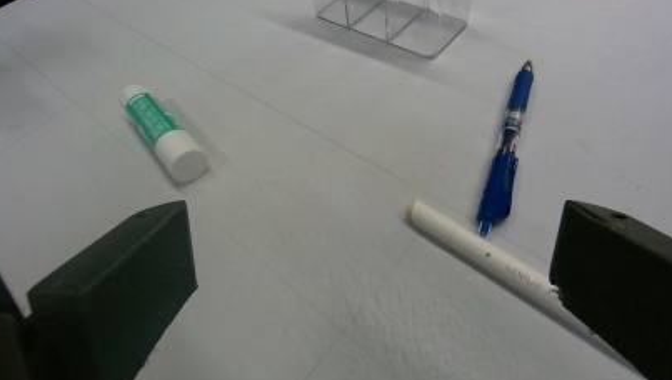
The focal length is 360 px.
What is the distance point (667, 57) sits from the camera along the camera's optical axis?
0.254 meters

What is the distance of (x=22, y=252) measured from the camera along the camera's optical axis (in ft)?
0.765

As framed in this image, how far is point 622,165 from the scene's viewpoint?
0.694 feet

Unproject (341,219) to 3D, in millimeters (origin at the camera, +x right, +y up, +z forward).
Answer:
(3, -17, 217)

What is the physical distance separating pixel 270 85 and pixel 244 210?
11.6 cm

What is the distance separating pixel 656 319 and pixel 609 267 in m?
0.012

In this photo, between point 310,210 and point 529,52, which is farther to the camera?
point 529,52

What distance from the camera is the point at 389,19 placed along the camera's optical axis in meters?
0.278

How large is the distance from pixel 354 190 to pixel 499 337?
0.111 meters

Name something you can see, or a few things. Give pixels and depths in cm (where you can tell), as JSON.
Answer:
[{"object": "clear plastic organizer", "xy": [394, 15]}, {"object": "white pen", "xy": [489, 257], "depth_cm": 18.3}, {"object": "blue pen", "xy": [506, 152], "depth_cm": 21.7}]

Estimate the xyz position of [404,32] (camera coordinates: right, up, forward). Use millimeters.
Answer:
(55, 126, 289)

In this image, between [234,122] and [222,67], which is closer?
[234,122]

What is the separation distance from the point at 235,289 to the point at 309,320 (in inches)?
1.81

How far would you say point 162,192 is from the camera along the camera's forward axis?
24.5 centimetres

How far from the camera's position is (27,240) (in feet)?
0.780

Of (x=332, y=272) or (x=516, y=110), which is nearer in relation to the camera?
(x=332, y=272)

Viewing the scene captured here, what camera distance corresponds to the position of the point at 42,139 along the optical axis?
0.292 m

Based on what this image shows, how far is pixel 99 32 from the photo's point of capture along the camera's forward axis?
374 millimetres
